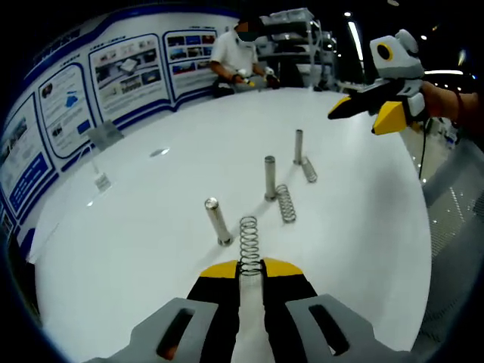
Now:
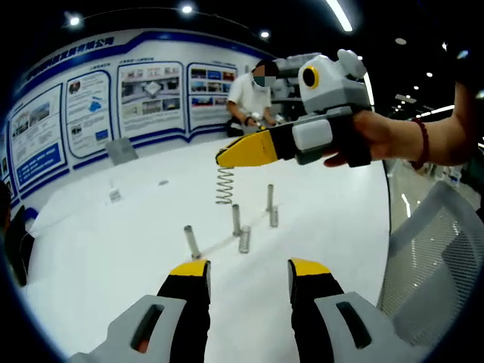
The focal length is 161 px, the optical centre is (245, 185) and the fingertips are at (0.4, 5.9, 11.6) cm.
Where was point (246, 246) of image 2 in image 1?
[292, 212]
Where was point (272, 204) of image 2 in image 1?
[301, 154]
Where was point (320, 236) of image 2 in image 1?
[366, 188]
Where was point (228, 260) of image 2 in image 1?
[273, 236]
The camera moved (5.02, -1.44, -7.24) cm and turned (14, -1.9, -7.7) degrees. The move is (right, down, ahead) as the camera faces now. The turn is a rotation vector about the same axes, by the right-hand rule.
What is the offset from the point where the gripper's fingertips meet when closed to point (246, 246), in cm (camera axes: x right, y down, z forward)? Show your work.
Match in image 1: (292, 212)
Lens distortion: small
Corrected for the turn = (292, 212) rotated by (-14, 1.9, 7.7) degrees = (295, 263)
Disparity in x = 295 − 246 = 49 px
Pixels from centre = 295 − 245 = 50 px
Depth = (focal length × move right − pixels from centre × move ahead) / disparity = (161 × 5.02 − 50 × (-7.24)) / 49 = (808.22 − (-362)) / 49 = 1170.22 / 49 = 23.9 cm
Right of the camera ≈ 0.2 cm
Down from the camera ≈ 9.6 cm
Offset = (right, down, depth) − fingertips = (0.2, 9.6, 23.9) − (0.4, 5.9, 11.6) = (-0.2, 3.7, 12.3) cm
Between the fingers? no
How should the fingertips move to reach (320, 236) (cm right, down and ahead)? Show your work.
Match in image 1: (366, 188)
Lens distortion: too large to triangulate
Depth ≈ 25.3 cm
Right of the camera ≈ 13.2 cm
Down from the camera ≈ 9.0 cm
Offset = (right, down, depth) − fingertips = (13.2, 9.0, 25.3) − (0.4, 5.9, 11.6) = (12.8, 3.1, 13.7) cm
Between the fingers? no
